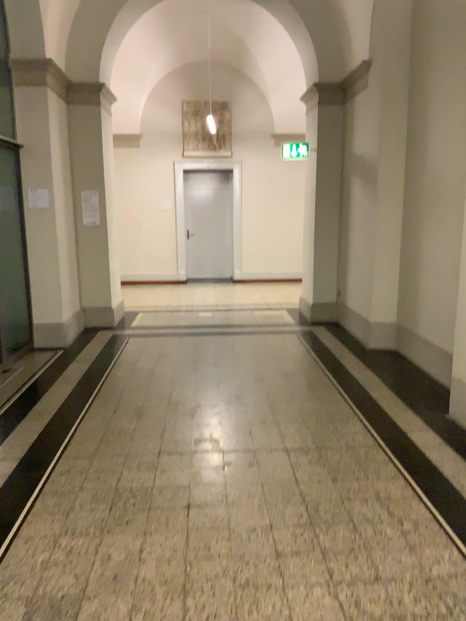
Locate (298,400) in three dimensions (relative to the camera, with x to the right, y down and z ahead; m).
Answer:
(0.53, 0.77, 4.12)

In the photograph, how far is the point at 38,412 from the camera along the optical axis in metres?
3.87

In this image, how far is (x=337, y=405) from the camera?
159 inches

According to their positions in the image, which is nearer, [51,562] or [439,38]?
[51,562]

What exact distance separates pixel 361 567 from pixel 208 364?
2.91m

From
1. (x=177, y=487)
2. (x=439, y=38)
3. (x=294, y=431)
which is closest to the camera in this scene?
(x=177, y=487)

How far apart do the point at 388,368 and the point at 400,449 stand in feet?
5.01

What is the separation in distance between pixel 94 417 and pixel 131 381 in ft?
2.58

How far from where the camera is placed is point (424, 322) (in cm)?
482

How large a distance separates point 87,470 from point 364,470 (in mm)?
1615

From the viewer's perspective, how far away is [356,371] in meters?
4.61

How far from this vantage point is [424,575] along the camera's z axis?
216cm

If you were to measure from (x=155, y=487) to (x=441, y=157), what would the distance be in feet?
11.5

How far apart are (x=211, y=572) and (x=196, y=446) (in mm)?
1198

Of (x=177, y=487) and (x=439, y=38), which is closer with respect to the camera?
(x=177, y=487)

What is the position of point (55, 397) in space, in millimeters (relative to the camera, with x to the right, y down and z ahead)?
(-1392, 744, 4109)

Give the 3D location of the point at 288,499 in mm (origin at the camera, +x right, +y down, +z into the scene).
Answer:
(297, 1026, 2719)

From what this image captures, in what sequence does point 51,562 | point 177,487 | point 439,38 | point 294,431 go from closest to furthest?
point 51,562 → point 177,487 → point 294,431 → point 439,38

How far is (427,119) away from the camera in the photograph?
462 centimetres

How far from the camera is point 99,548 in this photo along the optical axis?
2.34 m

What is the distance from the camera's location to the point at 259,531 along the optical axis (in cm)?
246

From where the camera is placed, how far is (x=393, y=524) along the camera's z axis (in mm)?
2504
